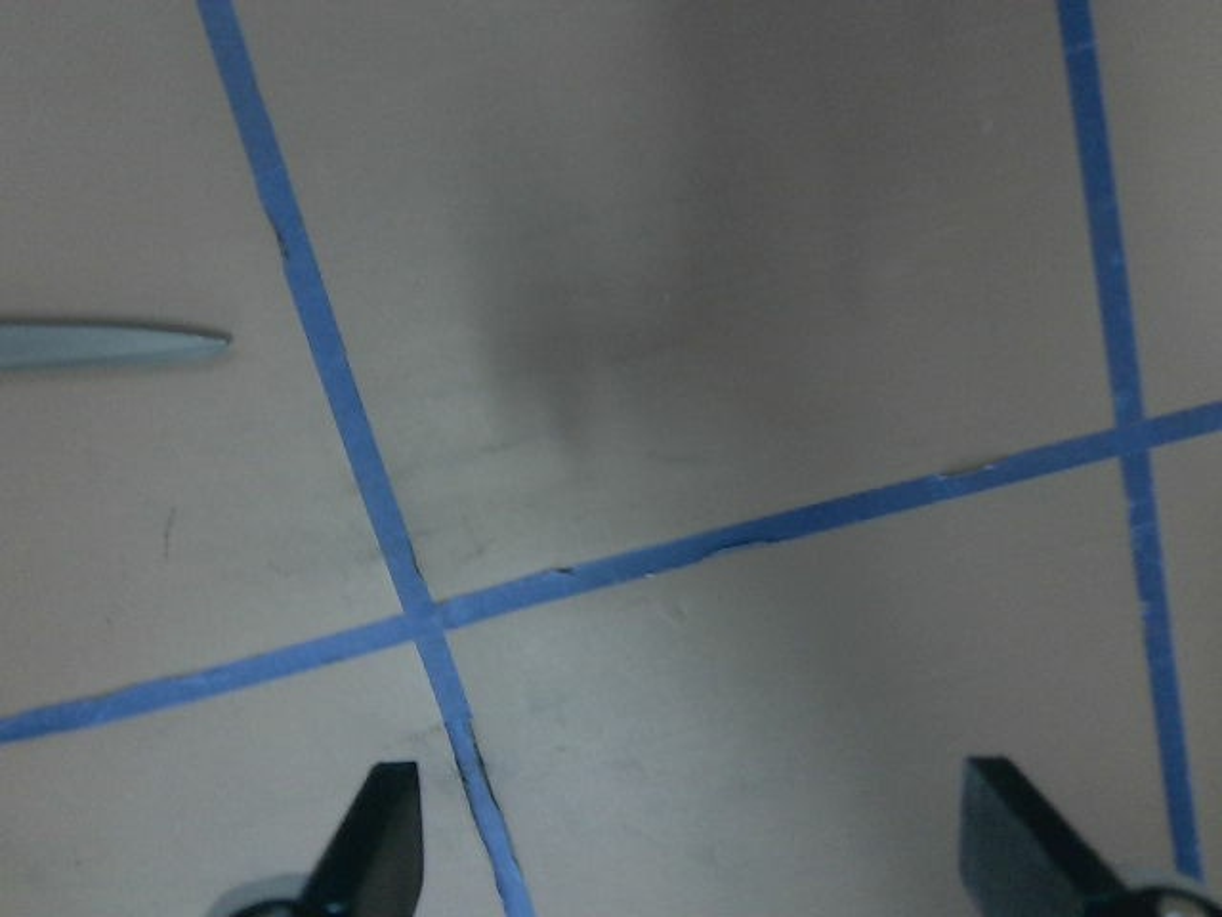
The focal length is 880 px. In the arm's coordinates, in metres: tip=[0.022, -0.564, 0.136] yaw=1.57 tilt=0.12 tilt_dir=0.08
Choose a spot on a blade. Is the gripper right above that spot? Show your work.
Blade: pixel (31, 344)
Going straight down, the gripper lands at: (650, 546)
Gap right in the picture: about -0.191 m
Gap up in the picture: about 0.068 m
Picture right, in the arm's axes = (cos(yaw), sin(yaw)) = (cos(1.57), sin(1.57)) = (0.001, 1.000)
Picture up, in the arm's axes = (-sin(yaw), cos(yaw)) = (-1.000, 0.001)
Move = gap right * picture right + gap up * picture up = -0.191 * (0.001, 1.000) + 0.068 * (-1.000, 0.001) = (-0.068, -0.191) m
Goal = tip + move = (0.022, -0.564) + (-0.068, -0.191) = (-0.046, -0.755) m
Length of the move = sqrt((-0.068)^2 + (-0.191)^2) = 0.203 m
Lined up (within 0.02 m)? 0.203 >= 0.02, so no
